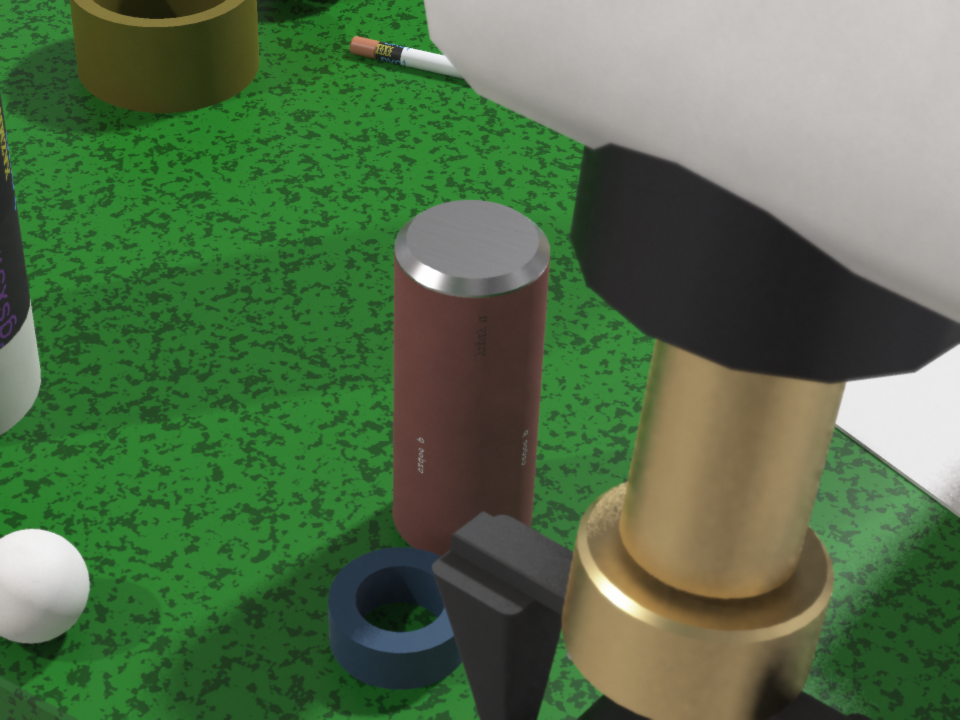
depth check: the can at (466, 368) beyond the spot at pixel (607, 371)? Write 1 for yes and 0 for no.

0

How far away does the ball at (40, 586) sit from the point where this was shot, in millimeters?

I'd say 672 mm.

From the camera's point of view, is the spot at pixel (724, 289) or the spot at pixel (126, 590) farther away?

The spot at pixel (126, 590), it's more distant.

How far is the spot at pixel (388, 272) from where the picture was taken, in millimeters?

I'd estimate 870 mm.

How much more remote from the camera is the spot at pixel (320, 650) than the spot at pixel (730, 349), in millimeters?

The gap is 335 mm.

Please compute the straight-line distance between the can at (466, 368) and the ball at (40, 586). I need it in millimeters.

It's about 164 mm.

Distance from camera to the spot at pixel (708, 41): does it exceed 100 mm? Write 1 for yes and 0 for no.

1

